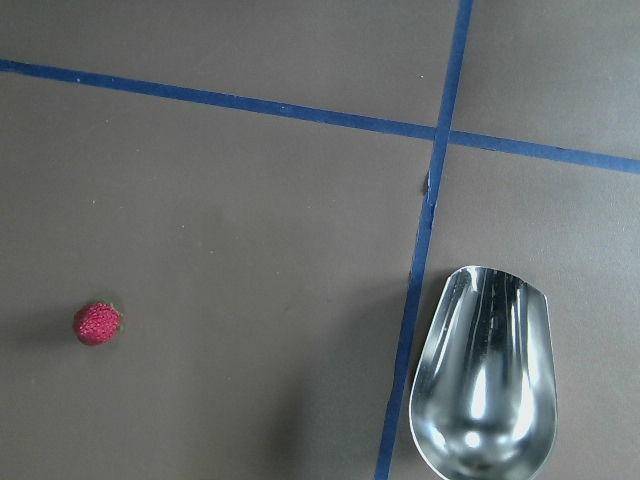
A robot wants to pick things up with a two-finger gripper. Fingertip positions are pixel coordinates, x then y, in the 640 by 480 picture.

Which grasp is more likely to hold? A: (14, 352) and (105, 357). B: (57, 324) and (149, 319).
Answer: B

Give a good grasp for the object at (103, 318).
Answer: [[92, 290], [112, 354]]

